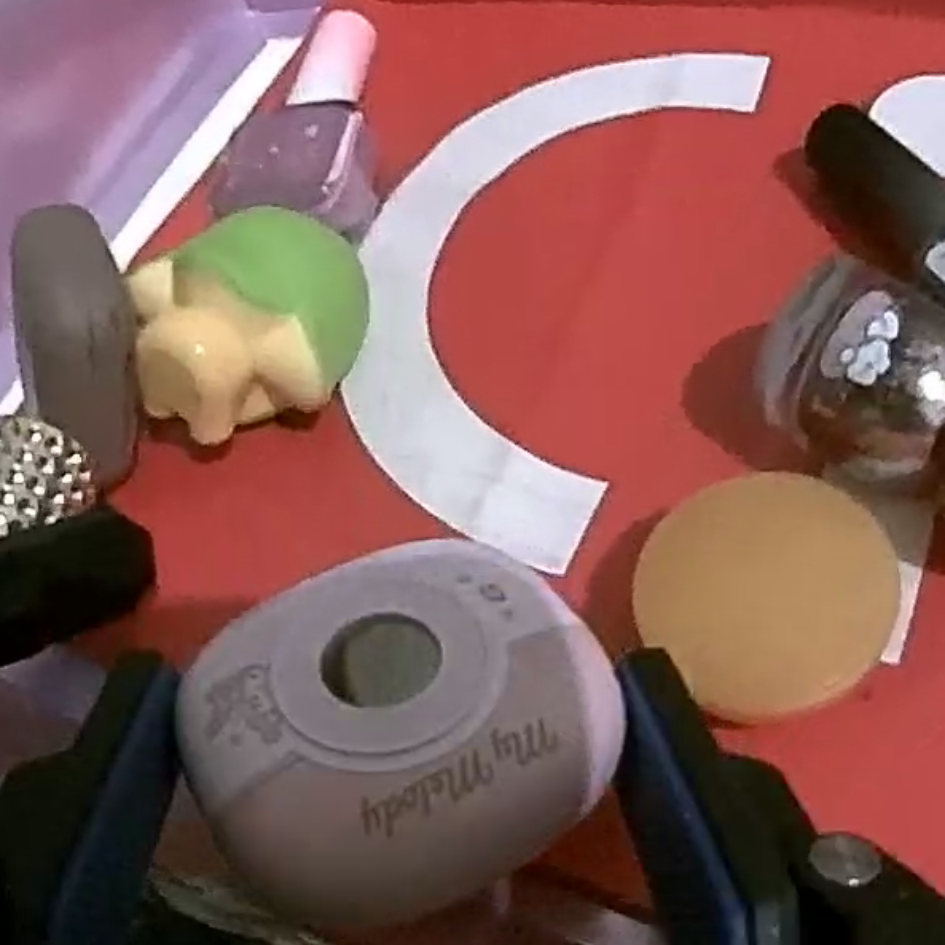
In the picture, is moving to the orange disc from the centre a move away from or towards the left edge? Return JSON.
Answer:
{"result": "away from"}
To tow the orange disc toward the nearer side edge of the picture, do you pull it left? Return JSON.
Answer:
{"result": "no"}
